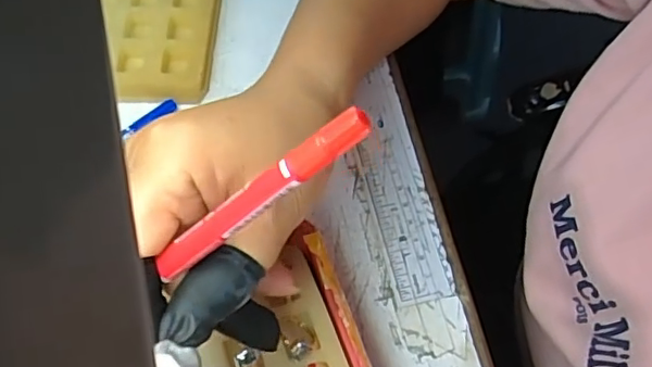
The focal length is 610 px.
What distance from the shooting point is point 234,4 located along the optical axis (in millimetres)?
376

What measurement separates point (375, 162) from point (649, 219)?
0.442ft

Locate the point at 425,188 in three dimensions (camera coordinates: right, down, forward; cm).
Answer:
(5.3, 0.3, 32.5)

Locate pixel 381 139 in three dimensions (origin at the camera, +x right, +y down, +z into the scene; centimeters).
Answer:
(3.1, -2.4, 33.9)

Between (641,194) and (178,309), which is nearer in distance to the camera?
(178,309)

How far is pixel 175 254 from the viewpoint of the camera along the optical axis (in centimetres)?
19.9

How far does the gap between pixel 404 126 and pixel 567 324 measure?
13.2 centimetres

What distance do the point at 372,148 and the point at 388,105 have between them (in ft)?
0.10

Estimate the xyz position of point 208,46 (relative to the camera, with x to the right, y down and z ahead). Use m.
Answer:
(-0.069, -0.080, 0.358)

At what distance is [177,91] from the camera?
13.40 inches

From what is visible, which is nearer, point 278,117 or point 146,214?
point 146,214

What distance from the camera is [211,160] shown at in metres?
0.20

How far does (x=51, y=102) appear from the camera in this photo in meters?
0.54

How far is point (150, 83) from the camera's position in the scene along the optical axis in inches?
13.23

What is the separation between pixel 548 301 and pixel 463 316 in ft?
0.16

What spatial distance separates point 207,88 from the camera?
13.96 inches

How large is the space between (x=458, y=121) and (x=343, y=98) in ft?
3.24

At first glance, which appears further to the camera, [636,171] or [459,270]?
[459,270]

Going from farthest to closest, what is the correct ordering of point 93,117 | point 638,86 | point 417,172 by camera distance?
point 93,117
point 417,172
point 638,86

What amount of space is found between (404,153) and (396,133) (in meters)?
0.01

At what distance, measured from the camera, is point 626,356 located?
0.873 ft

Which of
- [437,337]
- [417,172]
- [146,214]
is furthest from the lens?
[417,172]

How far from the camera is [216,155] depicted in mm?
201
